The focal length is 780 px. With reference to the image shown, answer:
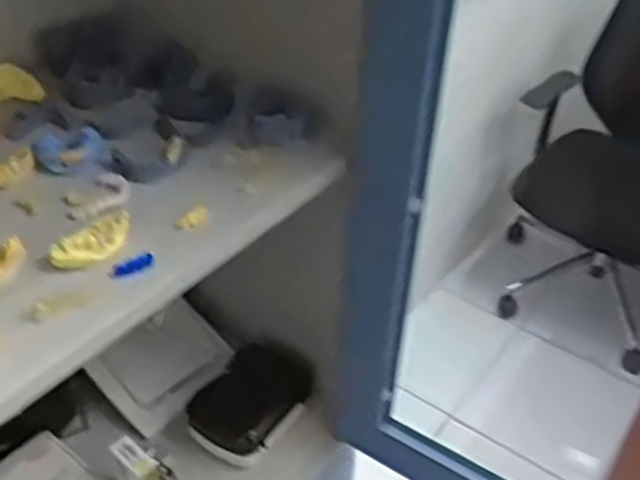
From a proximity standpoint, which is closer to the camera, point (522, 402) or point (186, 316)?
point (186, 316)

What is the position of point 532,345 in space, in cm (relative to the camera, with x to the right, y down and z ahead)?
(53.4, 26.5, 195.2)

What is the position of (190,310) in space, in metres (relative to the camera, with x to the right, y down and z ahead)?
(-0.168, 0.091, 1.012)

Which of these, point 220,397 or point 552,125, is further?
point 552,125

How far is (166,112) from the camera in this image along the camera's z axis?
2.543ft

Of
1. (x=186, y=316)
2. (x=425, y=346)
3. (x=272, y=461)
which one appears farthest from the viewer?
(x=425, y=346)

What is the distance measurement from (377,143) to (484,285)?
1537 mm

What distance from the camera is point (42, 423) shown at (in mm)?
929

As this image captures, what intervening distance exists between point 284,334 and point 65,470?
309 millimetres

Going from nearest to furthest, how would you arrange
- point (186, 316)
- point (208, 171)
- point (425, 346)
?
point (208, 171) < point (186, 316) < point (425, 346)

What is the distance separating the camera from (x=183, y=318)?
3.308ft

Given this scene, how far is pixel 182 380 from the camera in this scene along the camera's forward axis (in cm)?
98.2

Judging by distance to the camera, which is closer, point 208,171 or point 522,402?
point 208,171

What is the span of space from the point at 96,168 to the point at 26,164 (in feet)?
0.19

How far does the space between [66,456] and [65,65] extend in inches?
16.55

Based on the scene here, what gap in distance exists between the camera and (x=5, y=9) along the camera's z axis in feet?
2.51

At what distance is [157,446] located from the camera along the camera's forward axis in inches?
36.10

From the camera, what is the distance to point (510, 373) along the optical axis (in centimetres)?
197.7

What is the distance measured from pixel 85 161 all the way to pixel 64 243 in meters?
0.12

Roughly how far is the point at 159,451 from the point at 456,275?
155.7cm

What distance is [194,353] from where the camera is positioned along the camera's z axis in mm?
1005

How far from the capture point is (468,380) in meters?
2.00

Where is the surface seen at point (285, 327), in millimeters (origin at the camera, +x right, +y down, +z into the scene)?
(-44, 113, 1001)
